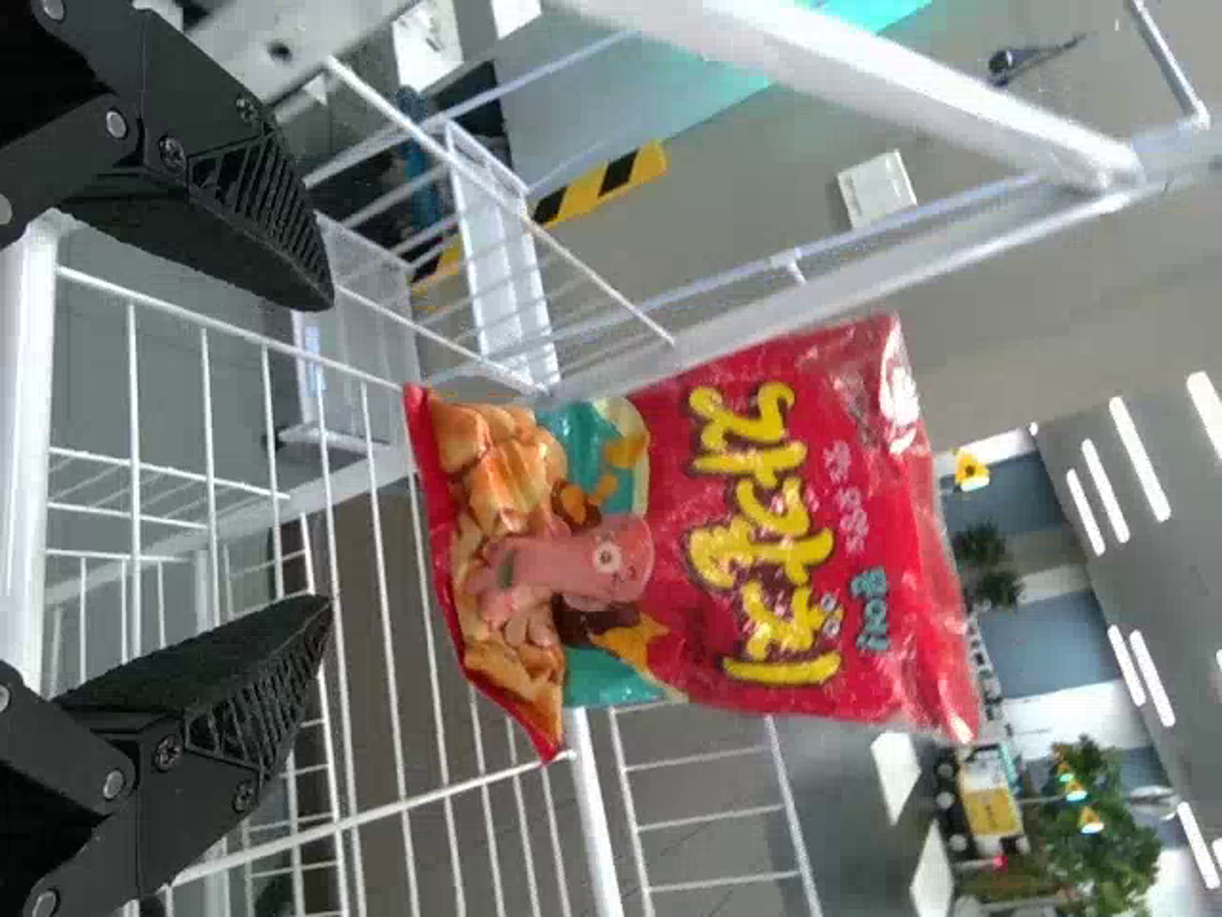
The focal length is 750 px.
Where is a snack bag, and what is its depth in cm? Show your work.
Pixel: (728, 526)
Edge pixels: (442, 600), (941, 525)
Span in pixels = √((941 − 442)² + (600 − 525)²) = 505 px
True span ≈ 20.6 cm
Distance = focal length × true span / span in pixels = 750 × 20.6 / 505 = 30.6 cm
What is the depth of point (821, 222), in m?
1.437
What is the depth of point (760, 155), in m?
1.529
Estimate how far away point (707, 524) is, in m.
0.281
